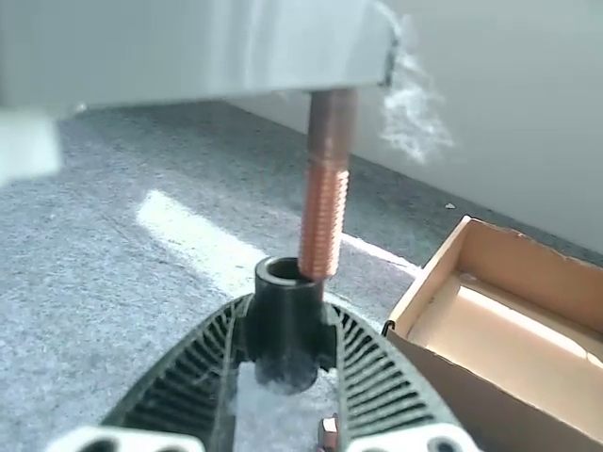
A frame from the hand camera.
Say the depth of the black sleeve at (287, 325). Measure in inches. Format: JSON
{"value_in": 4.2}
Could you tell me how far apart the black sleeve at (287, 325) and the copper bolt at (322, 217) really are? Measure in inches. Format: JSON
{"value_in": 1.1}
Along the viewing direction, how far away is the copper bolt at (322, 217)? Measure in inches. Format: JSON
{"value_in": 3.9}
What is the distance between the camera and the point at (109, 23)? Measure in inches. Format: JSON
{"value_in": 1.9}
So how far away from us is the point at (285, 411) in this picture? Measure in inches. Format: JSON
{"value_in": 9.3}
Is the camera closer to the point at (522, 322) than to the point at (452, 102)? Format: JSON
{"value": true}
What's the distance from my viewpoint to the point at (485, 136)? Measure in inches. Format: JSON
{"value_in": 17.4}
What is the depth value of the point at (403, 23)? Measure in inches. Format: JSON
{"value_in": 17.6}
